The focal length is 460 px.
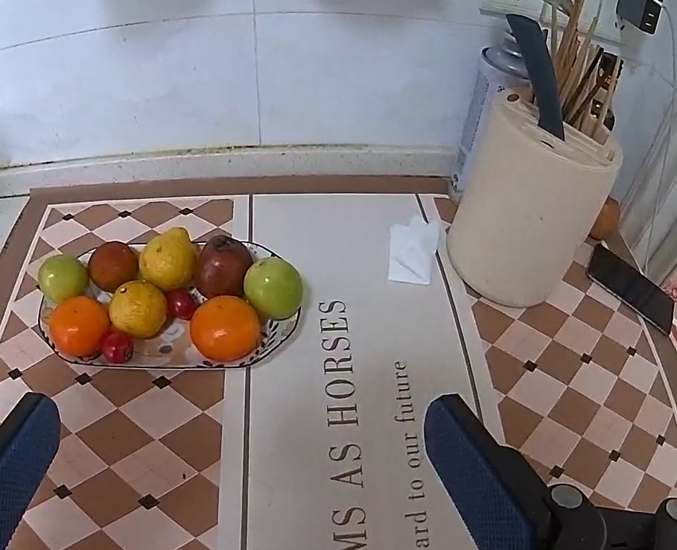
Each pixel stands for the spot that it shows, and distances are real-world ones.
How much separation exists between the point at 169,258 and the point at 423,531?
0.35 m

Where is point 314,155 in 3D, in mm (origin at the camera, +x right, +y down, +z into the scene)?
(-29, -159, 603)

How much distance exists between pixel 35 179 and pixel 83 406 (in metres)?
0.37

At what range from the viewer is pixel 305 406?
41.7cm

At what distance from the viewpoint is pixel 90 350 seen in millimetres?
387

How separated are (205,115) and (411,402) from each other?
0.41 m

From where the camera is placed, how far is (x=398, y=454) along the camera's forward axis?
39.7 cm

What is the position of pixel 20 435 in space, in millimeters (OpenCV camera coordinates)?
(-68, 37, 80)

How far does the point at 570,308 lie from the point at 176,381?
0.47 metres

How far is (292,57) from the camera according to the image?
0.50 meters

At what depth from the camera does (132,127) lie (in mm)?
531

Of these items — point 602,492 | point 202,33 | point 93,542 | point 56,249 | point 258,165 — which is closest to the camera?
point 93,542

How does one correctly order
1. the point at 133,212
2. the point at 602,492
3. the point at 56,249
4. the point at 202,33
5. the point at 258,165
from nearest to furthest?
1. the point at 602,492
2. the point at 202,33
3. the point at 56,249
4. the point at 133,212
5. the point at 258,165

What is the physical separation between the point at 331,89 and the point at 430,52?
0.444 feet

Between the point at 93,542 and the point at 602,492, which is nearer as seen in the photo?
the point at 93,542

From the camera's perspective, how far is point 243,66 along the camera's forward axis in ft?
1.63

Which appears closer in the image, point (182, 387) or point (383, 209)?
point (182, 387)

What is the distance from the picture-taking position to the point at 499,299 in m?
0.51

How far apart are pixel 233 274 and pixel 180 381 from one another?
11.6cm

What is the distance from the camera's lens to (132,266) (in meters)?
0.45

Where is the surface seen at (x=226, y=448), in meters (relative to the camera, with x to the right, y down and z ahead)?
(-0.095, 0.155, 0.382)

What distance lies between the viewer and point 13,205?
54.2 cm

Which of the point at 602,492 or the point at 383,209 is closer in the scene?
the point at 602,492
